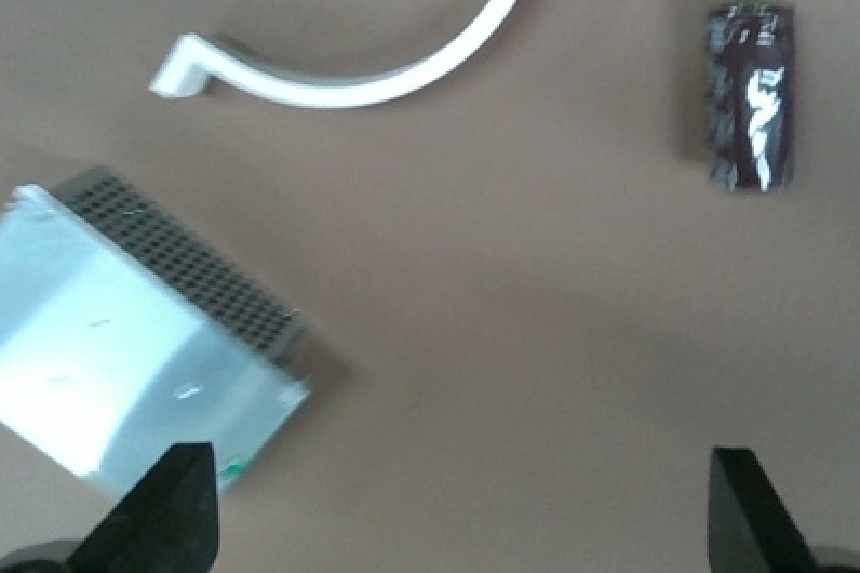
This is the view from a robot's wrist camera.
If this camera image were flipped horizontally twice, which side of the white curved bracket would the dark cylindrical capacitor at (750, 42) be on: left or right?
Right.

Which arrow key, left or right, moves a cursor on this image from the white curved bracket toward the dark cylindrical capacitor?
Right.

